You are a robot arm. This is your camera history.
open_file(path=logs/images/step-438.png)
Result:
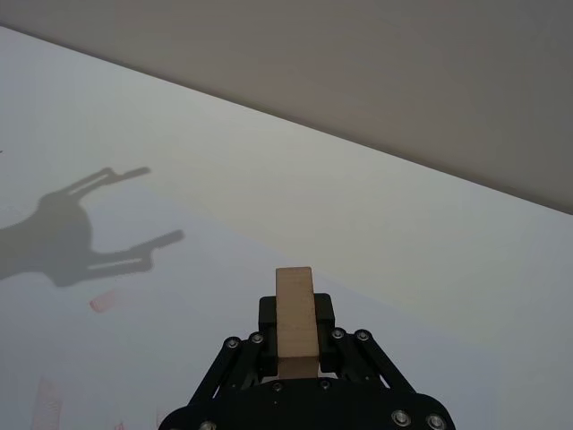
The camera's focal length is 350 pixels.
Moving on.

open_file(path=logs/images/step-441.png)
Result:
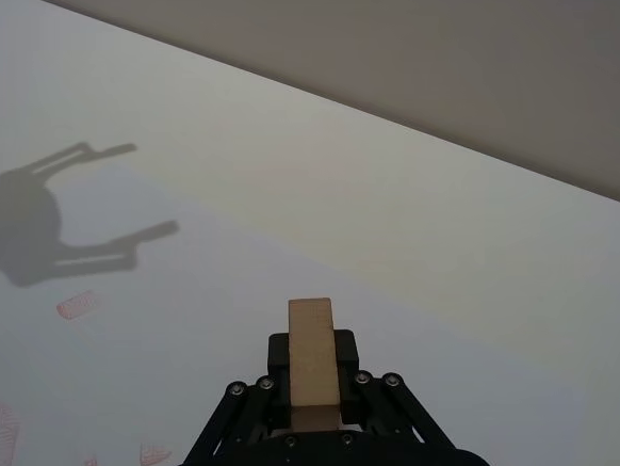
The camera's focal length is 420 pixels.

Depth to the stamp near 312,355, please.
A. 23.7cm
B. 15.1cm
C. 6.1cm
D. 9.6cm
B. 15.1cm
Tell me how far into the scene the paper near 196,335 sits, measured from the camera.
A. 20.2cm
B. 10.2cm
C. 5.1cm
A. 20.2cm
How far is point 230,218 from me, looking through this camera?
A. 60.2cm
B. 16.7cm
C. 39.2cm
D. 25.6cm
D. 25.6cm
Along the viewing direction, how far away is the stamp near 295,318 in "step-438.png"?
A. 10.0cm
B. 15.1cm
B. 15.1cm
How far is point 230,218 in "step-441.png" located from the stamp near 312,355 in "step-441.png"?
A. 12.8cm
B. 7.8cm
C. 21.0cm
A. 12.8cm
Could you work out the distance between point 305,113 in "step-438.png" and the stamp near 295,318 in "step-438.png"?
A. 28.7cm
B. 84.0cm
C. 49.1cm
A. 28.7cm
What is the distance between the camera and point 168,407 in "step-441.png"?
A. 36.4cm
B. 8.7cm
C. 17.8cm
C. 17.8cm
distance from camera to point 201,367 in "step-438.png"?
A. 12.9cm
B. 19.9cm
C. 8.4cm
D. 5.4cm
B. 19.9cm
